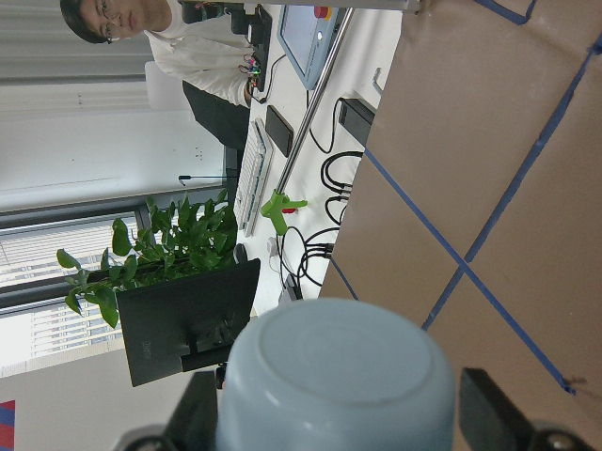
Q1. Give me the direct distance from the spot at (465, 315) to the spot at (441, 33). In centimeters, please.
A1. Approximately 32.4 centimeters.

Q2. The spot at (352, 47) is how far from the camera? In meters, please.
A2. Its depth is about 0.771 meters.

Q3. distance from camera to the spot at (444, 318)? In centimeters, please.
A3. Maybe 55.4 centimeters.

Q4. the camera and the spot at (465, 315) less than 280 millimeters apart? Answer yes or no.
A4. no

